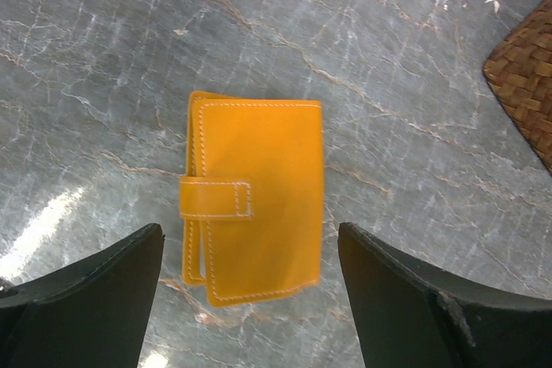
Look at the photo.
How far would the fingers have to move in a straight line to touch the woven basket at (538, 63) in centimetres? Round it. 20
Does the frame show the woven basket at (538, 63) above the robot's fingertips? yes
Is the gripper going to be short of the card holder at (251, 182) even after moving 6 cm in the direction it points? no
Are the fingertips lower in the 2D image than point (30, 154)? yes
